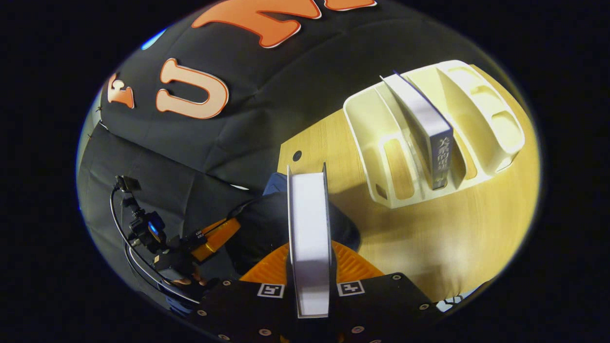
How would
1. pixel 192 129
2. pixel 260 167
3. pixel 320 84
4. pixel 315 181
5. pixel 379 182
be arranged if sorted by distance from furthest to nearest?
1. pixel 260 167
2. pixel 192 129
3. pixel 320 84
4. pixel 379 182
5. pixel 315 181

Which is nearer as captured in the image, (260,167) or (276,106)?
(276,106)

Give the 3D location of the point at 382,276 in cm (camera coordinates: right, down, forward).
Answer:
(4.7, 7.1, 6.5)

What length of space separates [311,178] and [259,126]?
0.574 meters

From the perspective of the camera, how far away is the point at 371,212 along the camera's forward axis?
362mm

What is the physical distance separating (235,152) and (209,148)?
0.136 m

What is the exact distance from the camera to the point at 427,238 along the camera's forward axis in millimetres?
232

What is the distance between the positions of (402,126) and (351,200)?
0.273 metres

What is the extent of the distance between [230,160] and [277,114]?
0.388 meters

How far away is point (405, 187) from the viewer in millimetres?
319

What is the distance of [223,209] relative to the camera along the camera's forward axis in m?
0.796

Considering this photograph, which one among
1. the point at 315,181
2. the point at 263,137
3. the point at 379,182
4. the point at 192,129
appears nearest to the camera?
the point at 315,181

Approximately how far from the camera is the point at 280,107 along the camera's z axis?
1.716ft

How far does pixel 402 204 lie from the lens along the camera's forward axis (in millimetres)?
311

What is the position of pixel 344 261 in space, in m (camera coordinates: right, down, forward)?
(0.029, 0.076, 0.096)

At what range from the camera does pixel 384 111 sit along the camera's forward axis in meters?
0.309

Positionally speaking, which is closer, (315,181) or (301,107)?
(315,181)

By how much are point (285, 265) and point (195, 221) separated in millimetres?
856

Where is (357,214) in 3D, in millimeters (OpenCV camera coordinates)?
(142, 129, 388)

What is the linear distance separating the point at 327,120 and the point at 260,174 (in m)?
0.523

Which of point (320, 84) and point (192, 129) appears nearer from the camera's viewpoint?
point (320, 84)

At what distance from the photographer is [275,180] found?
0.529 meters

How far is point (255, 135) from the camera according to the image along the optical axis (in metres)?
0.671
